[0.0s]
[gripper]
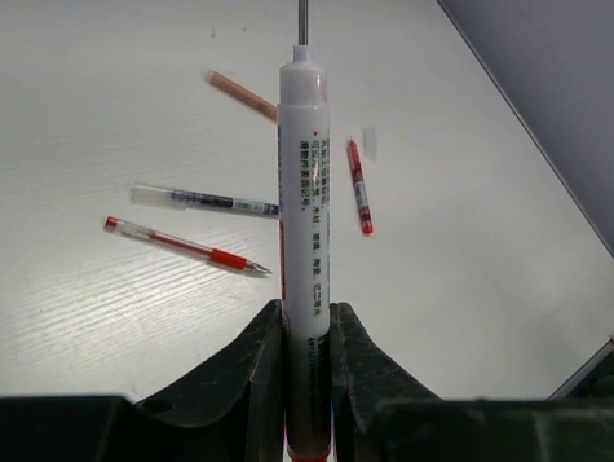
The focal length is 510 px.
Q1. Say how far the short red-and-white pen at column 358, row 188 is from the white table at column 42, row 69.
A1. 307 mm

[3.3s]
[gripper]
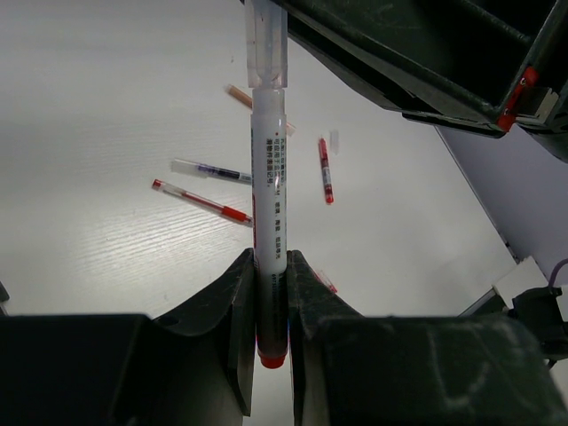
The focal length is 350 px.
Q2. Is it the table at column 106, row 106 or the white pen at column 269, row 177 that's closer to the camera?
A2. The white pen

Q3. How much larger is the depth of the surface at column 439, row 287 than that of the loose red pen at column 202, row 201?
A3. 149 mm

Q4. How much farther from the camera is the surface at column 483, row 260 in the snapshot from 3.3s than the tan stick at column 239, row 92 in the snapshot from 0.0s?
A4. 129 mm

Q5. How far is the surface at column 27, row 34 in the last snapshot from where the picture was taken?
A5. 390 mm

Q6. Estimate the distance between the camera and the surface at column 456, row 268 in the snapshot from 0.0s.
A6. 551 mm

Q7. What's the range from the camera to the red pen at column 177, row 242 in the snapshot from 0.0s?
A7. 414 mm

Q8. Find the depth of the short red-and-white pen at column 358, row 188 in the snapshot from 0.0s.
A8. 535 mm

